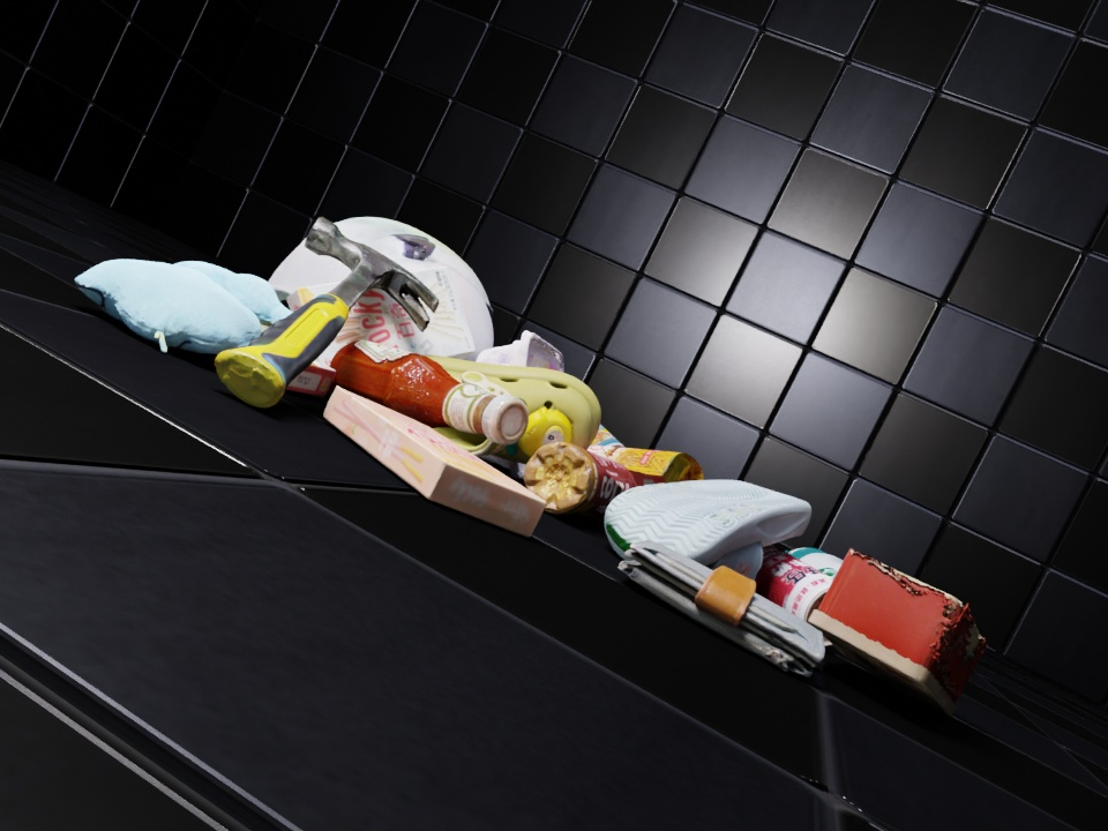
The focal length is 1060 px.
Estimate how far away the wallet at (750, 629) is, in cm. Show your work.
Opposite edges: (628, 546), (823, 657)
True size parallel to the image plane ~ 14.2 cm
Size in pixels = sqrt((823 - 628)**2 + (657 - 546)**2) = 224 px
Depth = focal length * true size / size in pixels = 1060 * 14.2 / 224 = 67.2 cm
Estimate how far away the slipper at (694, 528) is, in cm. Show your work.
Opposite edges: (608, 505), (800, 535)
True size parallel to the image plane ~ 15.6 cm
Size in pixels = sqrt((800 - 608)**2 + (535 - 505)**2) = 194 px
Depth = focal length * true size / size in pixels = 1060 * 15.6 / 194 = 85.2 cm
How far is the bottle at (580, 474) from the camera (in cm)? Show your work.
Opposite edges: (537, 450), (632, 487)
True size parallel to the image plane ~ 8.7 cm
Size in pixels = sqrt((632 - 537)**2 + (487 - 450)**2) = 102 px
Depth = focal length * true size / size in pixels = 1060 * 8.7 / 102 = 90.4 cm
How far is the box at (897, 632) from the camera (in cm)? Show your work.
Opposite edges: (831, 582), (975, 668)
True size parallel to the image plane ~ 11.9 cm
Size in pixels = sqrt((975 - 831)**2 + (668 - 582)**2) = 168 px
Depth = focal length * true size / size in pixels = 1060 * 11.9 / 168 = 75.1 cm
